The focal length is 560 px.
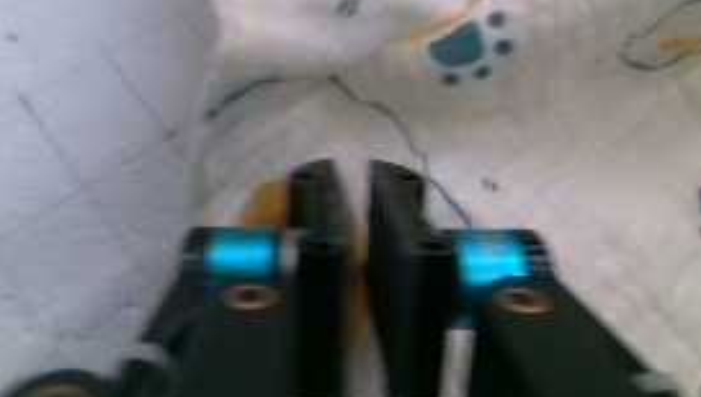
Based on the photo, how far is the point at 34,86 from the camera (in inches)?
4.27

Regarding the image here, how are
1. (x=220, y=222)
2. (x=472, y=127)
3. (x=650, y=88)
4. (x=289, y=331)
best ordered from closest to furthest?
(x=289, y=331) < (x=220, y=222) < (x=472, y=127) < (x=650, y=88)

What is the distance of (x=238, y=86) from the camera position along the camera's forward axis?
9.9 cm

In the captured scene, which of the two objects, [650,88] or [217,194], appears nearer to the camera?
[217,194]

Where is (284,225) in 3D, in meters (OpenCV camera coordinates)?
(-0.011, 0.005, 0.094)

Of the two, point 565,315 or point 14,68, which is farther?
point 14,68

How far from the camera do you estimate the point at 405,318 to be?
3.04 inches

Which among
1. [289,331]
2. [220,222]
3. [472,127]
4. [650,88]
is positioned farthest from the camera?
[650,88]

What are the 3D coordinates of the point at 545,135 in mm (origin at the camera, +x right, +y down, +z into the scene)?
(42, -14, 125)

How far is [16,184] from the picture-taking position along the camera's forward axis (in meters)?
0.101

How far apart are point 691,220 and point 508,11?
0.202 ft

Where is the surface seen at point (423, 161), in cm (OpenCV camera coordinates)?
(1.4, -0.7, 11.0)

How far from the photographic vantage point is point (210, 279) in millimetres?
75

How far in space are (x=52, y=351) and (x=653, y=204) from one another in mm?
124

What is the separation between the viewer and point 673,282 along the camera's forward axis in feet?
0.388

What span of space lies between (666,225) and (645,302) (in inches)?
0.88

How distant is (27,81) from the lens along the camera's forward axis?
0.108 meters

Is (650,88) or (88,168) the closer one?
(88,168)

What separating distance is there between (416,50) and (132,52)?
0.060m

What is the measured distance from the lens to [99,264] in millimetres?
101

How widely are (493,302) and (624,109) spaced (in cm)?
8.6

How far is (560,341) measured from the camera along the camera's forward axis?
2.58 inches
